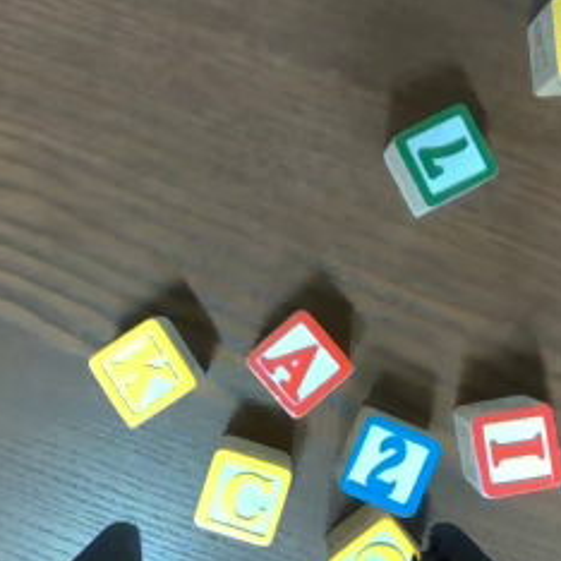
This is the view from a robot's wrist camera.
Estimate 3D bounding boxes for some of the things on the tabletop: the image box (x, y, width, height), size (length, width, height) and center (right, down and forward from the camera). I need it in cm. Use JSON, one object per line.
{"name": "yellow letter block", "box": [194, 436, 98, 111], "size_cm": [3.4, 3.0, 3.0], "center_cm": [-1.3, 7.8, 29.8]}
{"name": "green letter block", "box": [384, 105, 112, 111], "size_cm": [3.3, 3.1, 3.1], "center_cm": [5.9, -4.4, 30.2]}

